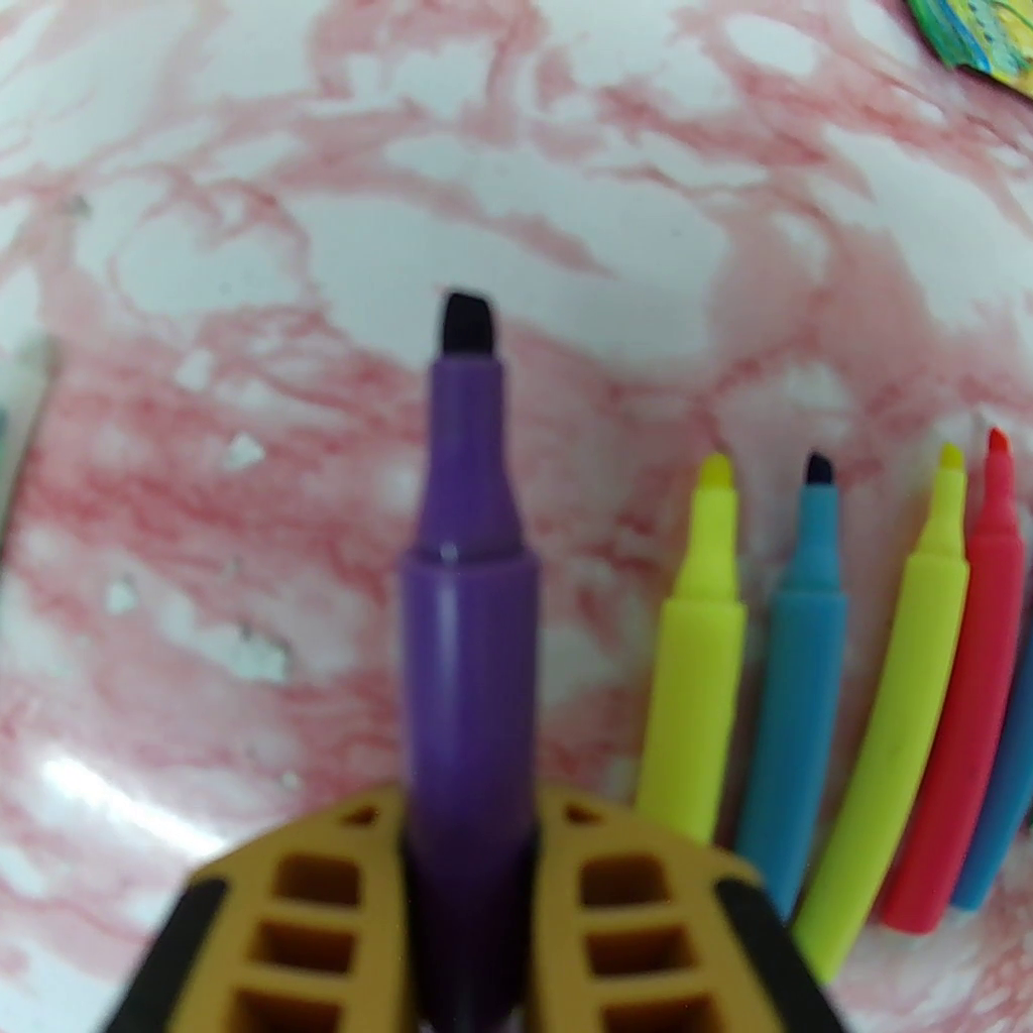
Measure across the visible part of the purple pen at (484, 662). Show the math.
Real size ≈ 1.6 cm
Edge pixels: (404, 662), (535, 662)
Apparent size = 535 − 404 = 131 px
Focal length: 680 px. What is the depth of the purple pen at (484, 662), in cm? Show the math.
Depth = focal length × real size / apparent size = 680 × 1.6 / 131 = 8.3 cm
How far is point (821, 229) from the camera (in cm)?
12.9
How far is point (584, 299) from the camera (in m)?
0.123
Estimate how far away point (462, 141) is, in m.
0.127
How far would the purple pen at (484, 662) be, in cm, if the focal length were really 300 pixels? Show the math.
Depth = focal length × real size / apparent size = 300 × 1.6 / 131 = 3.7 cm
